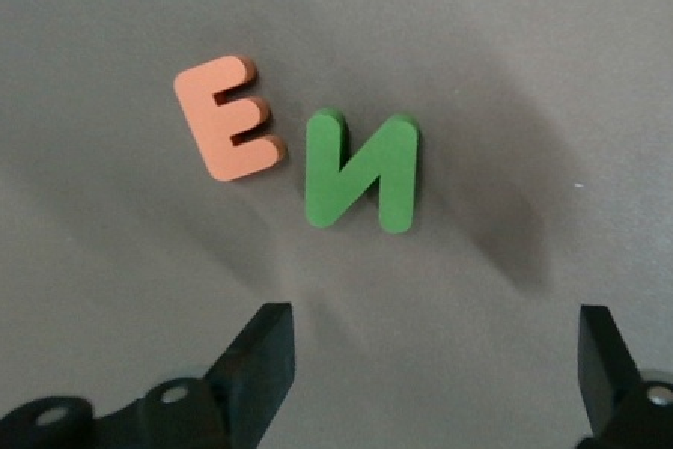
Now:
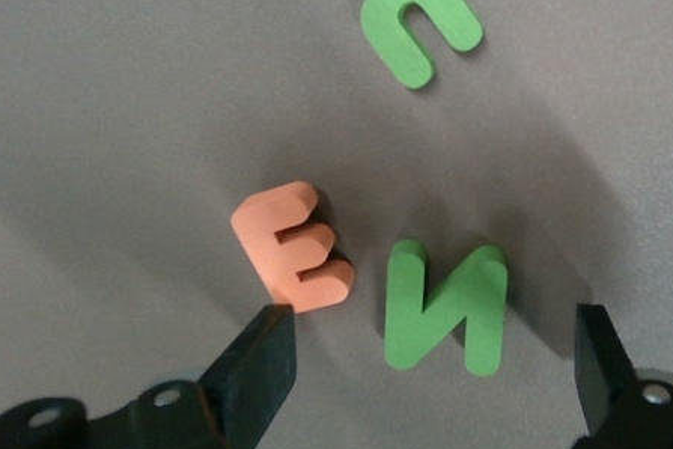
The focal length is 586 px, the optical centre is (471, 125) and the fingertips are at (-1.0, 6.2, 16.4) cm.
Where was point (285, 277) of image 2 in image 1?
[221, 141]
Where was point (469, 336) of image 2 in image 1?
[382, 194]
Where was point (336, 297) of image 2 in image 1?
[266, 161]
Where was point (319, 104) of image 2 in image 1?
out of view
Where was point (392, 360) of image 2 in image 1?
[312, 219]
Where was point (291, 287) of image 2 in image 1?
[226, 150]
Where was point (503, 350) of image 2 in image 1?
[416, 213]
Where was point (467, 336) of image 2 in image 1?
[381, 195]
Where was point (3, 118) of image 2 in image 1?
out of view
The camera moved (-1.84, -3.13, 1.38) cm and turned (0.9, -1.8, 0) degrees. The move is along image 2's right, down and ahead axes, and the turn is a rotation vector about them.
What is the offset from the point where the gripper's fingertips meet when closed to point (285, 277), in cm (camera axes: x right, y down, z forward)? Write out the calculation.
Same point in image 1: (221, 141)
Lens distortion: small
Without the rotation = (221, 141) rotated by (-0.9, 1.8, 0) degrees = (242, 150)
Parallax in y = 150 − 277 = -127 px
Pixels from centre = 150 − 125 = 25 px
Depth = (focal length × move down − pixels from centre × move ahead) ÷ parallax = (586 × (-3.13) − 25 × 1.38) ÷ (-127) = (-1834.18 − 34.5) ÷ (-127) = -1868.68 ÷ (-127) = 14.7 cm
Right of the camera = (x − centre x) × depth ÷ focal length = (285 − 471) × 14.7 ÷ 586 = -4.7 cm
Down from the camera = (y − centre y) × depth ÷ focal length = (277 − 125) × 14.7 ÷ 586 = 3.8 cm
From the fingertips = (right, down, depth) − fingertips = (-4.7, 3.8, 14.7) − (-1.0, 6.2, 16.4) = (-3.7, -2.4, -1.7) cm
If I closed now, would that point be between the fingertips? no
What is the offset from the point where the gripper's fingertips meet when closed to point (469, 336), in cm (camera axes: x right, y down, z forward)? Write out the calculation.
Same point in image 1: (382, 194)
Lens distortion: small
Without the rotation = (382, 194) rotated by (-0.9, 1.8, 0) degrees = (401, 203)
Parallax in y = 203 − 336 = -133 px
Pixels from centre = 203 − 125 = 78 px
Depth = (focal length × move down − pixels from centre × move ahead) ÷ parallax = (586 × (-3.13) − 78 × 1.38) ÷ (-133) = (-1834.18 − 107.64) ÷ (-133) = -1941.82 ÷ (-133) = 14.6 cm
Right of the camera = (x − centre x) × depth ÷ focal length = (469 − 471) × 14.6 ÷ 586 = 0.0 cm
Down from the camera = (y − centre y) × depth ÷ focal length = (336 − 125) × 14.6 ÷ 586 = 5.3 cm
From the fingertips = (right, down, depth) − fingertips = (0.0, 5.3, 14.6) − (-1.0, 6.2, 16.4) = (1.0, -0.9, -1.8) cm
If I closed now, would that point be between the fingertips? maybe
